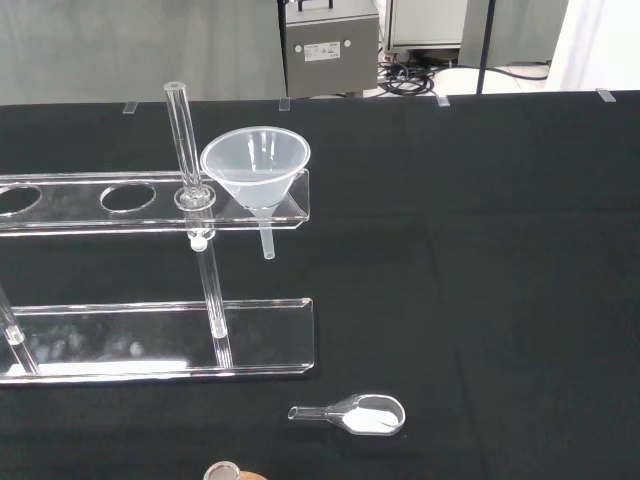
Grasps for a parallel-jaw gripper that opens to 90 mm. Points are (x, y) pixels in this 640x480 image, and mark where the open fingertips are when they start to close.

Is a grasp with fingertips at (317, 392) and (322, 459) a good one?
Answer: No

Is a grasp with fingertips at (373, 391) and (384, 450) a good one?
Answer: Yes

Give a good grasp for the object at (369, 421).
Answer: [[363, 386], [375, 456]]

